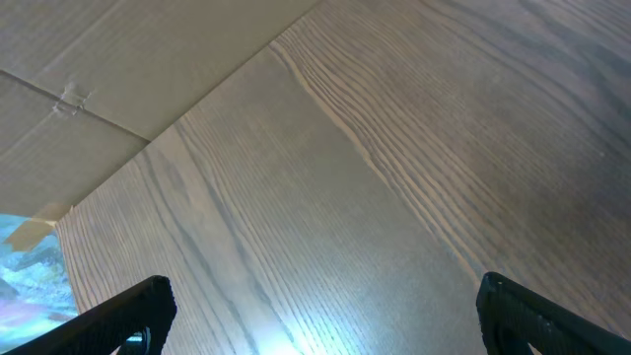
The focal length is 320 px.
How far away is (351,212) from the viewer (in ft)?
1.234

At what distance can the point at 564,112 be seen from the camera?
0.336 m

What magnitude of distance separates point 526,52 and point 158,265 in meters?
0.537

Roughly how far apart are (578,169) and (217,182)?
1.383 feet

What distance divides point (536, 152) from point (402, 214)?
15.3 centimetres

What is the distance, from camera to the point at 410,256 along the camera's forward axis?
1.122 feet

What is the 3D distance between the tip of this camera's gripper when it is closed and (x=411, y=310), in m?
0.271

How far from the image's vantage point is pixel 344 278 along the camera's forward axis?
356 mm

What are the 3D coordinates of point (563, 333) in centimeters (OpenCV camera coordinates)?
(4.7, 3.0, 6.0)

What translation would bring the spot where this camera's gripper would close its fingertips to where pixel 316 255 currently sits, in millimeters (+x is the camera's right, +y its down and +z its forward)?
(0, 57, 278)

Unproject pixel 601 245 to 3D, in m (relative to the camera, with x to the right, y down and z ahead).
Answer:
(0.264, 0.062, 0.294)

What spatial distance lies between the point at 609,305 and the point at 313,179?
0.311m

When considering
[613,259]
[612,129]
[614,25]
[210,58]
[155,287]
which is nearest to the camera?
[155,287]

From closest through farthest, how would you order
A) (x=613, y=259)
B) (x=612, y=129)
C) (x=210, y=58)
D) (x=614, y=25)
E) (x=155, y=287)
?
(x=155, y=287), (x=613, y=259), (x=612, y=129), (x=614, y=25), (x=210, y=58)

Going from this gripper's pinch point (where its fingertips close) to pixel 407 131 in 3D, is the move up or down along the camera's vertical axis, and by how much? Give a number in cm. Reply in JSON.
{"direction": "up", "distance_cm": 9.0}

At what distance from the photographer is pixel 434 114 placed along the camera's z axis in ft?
1.245

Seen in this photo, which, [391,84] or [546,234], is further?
[391,84]

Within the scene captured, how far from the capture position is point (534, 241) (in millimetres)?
311

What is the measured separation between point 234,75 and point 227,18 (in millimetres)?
87

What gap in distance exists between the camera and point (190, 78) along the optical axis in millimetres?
468

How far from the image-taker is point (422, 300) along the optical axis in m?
0.327

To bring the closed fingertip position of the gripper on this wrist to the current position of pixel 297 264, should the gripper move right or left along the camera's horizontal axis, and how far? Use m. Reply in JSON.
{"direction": "left", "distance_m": 0.023}

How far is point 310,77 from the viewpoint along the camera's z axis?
0.451 metres

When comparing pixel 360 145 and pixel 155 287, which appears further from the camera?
pixel 360 145

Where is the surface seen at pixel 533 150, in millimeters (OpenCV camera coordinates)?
(228, -29, 335)

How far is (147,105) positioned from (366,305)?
15.83 inches

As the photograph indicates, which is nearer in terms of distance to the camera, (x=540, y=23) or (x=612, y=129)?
(x=612, y=129)
